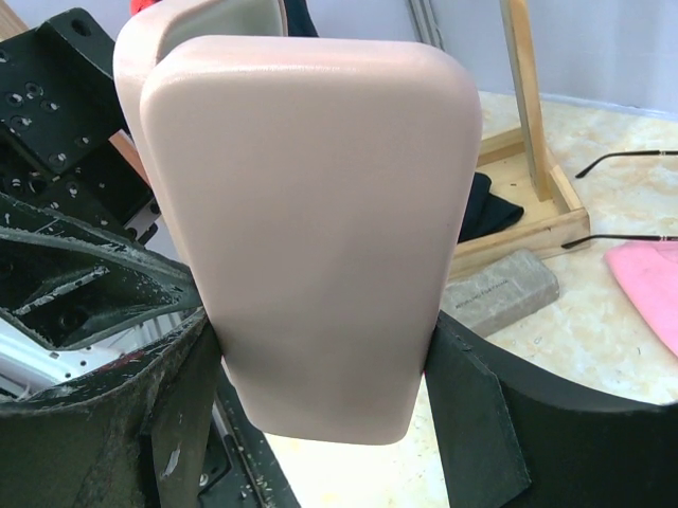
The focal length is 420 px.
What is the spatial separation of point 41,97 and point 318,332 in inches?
6.19

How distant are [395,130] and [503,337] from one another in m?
0.45

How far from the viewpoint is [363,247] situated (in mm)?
97

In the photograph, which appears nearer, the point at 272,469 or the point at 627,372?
the point at 627,372

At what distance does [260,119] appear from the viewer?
78 mm

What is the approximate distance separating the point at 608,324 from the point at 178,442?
46.3cm

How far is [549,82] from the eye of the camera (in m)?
0.72

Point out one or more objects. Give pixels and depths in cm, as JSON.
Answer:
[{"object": "grey case", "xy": [498, 291], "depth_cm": 47.5}]

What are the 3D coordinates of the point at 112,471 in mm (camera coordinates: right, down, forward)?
(-39, 36, 70)

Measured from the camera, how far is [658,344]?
1.310 ft

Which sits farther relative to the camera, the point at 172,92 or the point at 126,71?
the point at 126,71

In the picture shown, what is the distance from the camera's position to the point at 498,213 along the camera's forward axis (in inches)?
22.29

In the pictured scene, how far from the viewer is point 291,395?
0.14 meters

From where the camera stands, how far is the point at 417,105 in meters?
0.07

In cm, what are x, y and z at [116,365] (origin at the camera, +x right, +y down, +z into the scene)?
(-5.0, 2.4, 9.2)

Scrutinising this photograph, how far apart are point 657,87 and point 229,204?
0.71m

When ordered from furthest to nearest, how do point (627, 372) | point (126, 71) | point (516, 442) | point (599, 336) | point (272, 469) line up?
point (272, 469) > point (599, 336) > point (627, 372) > point (126, 71) > point (516, 442)

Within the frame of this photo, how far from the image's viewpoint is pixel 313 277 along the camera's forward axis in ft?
0.34
